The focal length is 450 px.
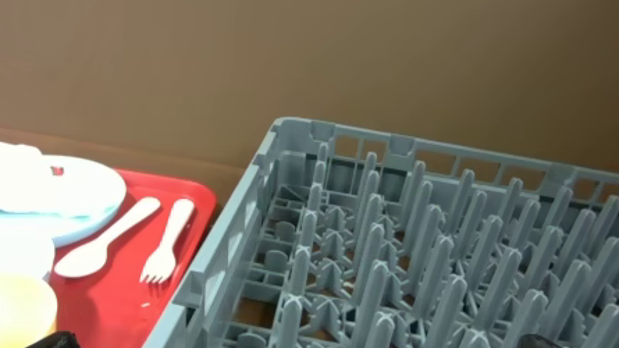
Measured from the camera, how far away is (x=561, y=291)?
394 mm

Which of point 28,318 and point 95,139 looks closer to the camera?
point 28,318

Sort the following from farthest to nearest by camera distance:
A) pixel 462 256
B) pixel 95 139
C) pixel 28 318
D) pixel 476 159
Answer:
pixel 95 139 > pixel 476 159 > pixel 462 256 > pixel 28 318

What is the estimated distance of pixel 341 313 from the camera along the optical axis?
36.5 centimetres

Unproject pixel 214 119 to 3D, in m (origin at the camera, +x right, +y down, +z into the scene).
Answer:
(-0.129, -0.074, 0.613)

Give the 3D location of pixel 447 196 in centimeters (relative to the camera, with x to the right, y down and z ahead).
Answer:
(16.1, 2.7, 53.4)

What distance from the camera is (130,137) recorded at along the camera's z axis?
631 millimetres

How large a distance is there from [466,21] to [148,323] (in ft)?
1.560

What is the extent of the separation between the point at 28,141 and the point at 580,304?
691mm

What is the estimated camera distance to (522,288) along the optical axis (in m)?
0.435

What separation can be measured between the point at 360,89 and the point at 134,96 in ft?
0.998

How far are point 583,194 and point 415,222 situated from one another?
9.15 inches

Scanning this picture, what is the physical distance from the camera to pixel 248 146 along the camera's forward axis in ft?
2.053

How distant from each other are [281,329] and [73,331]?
0.168m

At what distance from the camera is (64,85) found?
60.7 centimetres

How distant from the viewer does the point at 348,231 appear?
0.481 metres

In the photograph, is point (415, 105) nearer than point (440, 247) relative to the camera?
No

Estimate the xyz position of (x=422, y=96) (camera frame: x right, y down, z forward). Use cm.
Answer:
(14.3, -9.8, 58.3)

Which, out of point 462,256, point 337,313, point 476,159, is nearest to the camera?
point 337,313

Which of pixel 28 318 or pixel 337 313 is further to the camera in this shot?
pixel 337 313

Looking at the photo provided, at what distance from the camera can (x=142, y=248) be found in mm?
421

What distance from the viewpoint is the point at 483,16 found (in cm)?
54.1

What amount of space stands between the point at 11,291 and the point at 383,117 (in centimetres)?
46.1
